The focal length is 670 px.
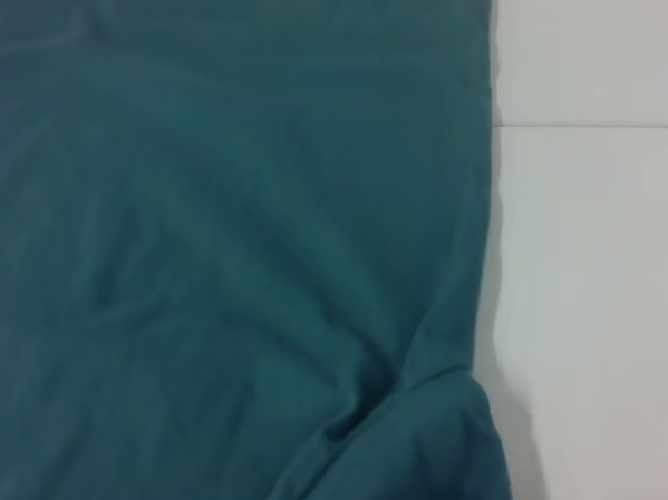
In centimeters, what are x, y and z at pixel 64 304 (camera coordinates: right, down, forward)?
(-10.3, 2.1, 26.1)

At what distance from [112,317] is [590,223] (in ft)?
0.60

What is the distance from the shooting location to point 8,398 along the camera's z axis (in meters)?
0.23

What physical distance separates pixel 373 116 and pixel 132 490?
0.625 ft

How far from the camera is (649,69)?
1.044 ft

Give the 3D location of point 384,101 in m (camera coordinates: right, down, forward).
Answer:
(0.024, -0.070, 0.321)

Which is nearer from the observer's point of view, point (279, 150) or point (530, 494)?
point (530, 494)

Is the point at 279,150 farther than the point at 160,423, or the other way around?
the point at 279,150

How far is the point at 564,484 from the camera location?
194 mm

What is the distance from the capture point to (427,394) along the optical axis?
0.20 m

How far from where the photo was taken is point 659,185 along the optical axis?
26.9 centimetres

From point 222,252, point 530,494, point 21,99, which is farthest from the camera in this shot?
point 21,99

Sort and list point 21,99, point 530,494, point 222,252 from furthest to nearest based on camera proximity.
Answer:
point 21,99 > point 222,252 > point 530,494

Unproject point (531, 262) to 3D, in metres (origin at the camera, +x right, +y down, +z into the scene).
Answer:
(0.073, 0.005, 0.250)

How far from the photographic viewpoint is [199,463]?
0.21m

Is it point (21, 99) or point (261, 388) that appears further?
point (21, 99)

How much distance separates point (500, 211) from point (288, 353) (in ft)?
0.34

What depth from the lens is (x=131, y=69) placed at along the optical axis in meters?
0.36

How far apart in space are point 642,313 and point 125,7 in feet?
1.09

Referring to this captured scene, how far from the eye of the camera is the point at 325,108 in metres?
0.32

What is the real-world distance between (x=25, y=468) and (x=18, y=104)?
0.686 feet

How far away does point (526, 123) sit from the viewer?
303 millimetres

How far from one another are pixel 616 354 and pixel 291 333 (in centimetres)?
10.8
